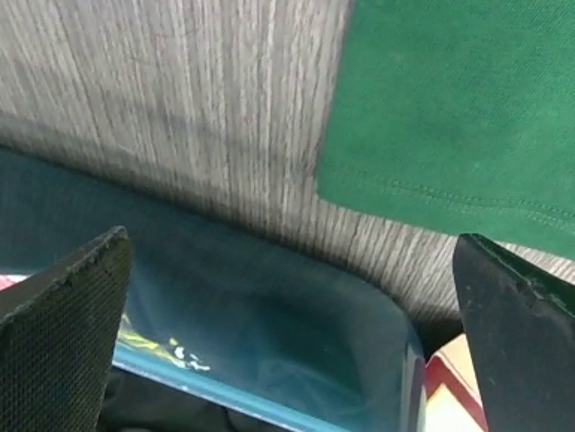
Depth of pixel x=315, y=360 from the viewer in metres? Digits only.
0.209

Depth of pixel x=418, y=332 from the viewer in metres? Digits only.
0.283

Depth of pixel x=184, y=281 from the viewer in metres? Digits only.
0.218

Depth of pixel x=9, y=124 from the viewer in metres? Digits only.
0.239

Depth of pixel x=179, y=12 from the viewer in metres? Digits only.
0.161

